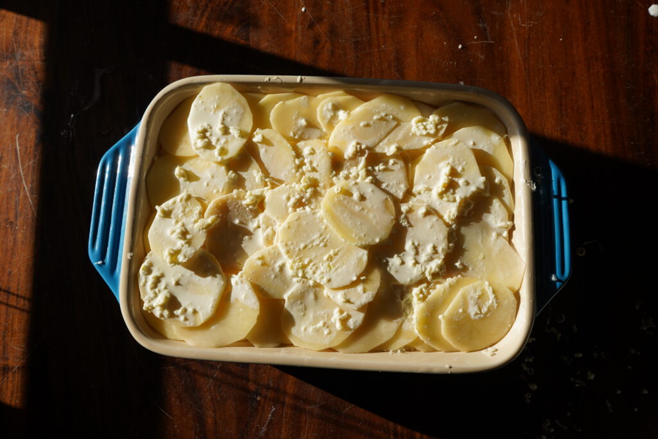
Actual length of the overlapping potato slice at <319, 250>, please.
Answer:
70mm.
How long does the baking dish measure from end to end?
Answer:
About 373mm.
